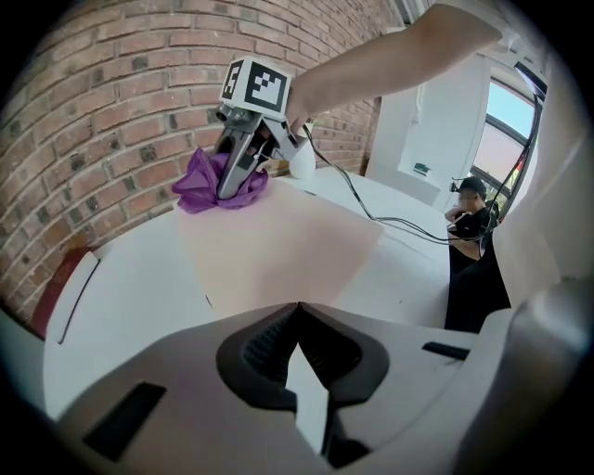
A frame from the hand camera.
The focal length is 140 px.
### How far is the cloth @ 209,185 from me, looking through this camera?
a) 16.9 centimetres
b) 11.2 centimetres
a

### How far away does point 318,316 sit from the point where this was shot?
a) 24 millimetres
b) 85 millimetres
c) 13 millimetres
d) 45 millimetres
b

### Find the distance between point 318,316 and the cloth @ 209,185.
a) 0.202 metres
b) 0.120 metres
a

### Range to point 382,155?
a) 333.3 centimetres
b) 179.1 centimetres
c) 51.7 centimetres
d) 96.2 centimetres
d

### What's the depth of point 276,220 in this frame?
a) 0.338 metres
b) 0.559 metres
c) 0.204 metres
c

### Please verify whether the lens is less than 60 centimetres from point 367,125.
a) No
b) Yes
a

